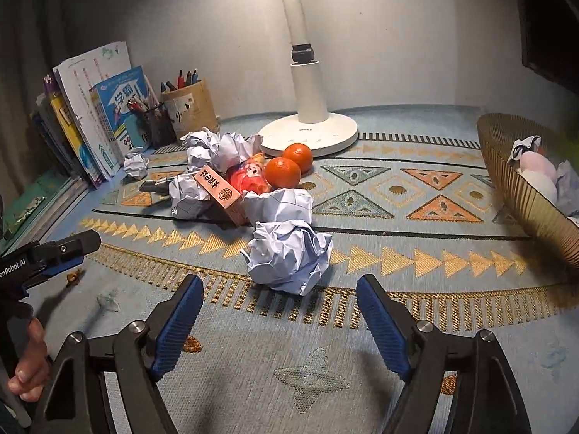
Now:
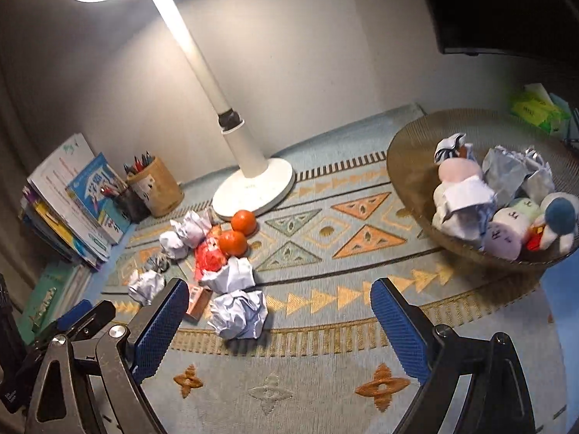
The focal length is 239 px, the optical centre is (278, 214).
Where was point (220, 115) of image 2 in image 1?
[296, 46]
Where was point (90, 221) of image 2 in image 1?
[106, 132]
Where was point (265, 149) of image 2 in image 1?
[326, 103]
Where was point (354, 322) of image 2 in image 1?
[436, 295]
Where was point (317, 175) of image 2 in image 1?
[382, 139]
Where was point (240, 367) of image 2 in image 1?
[269, 333]
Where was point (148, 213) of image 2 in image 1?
[172, 139]
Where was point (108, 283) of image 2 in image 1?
[104, 201]
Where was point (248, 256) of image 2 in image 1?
hidden
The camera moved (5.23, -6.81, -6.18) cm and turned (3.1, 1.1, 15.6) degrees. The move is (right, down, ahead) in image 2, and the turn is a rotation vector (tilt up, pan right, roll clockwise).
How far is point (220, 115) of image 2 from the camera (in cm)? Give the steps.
In image 1: (296, 46)
Lens distortion: too large to triangulate
Estimated depth ≈ 37.0 cm
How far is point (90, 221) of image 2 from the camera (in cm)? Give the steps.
In image 1: (106, 132)
Lens distortion: too large to triangulate
Estimated depth ≈ 47.4 cm
